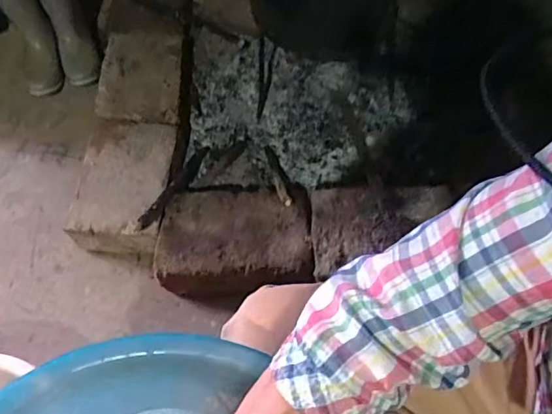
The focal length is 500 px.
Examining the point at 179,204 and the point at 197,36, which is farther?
the point at 197,36

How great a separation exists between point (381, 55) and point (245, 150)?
410mm

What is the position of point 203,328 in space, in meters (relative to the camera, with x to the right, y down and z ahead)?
(-0.131, 0.221, 0.911)

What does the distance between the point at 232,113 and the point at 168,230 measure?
383 mm

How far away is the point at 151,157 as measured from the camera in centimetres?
100.5

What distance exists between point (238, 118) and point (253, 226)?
36.2 cm

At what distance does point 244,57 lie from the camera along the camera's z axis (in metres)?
1.274

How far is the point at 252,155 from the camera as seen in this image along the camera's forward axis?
3.636 feet

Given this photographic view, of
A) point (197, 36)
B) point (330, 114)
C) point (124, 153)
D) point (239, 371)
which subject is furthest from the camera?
point (197, 36)

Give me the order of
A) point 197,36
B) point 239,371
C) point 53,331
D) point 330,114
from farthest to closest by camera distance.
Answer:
point 197,36, point 330,114, point 53,331, point 239,371

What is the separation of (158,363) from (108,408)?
78 millimetres

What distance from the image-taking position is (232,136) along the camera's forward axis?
1.152m

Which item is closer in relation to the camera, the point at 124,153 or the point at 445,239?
the point at 445,239

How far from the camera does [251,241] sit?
2.946 feet

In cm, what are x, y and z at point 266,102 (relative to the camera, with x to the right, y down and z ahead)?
(-2.3, -24.3, 116.9)

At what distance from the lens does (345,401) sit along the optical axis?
0.935ft

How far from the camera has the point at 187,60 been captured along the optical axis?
1239 millimetres

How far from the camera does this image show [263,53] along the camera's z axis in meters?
1.193

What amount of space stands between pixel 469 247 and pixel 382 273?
5.0 centimetres

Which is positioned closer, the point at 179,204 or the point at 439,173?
the point at 179,204

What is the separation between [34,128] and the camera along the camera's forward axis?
1192 mm

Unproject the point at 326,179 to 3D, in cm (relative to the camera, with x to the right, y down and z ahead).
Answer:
(10.7, -5.7, 105.6)

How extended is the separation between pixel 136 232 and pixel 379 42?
2.328ft
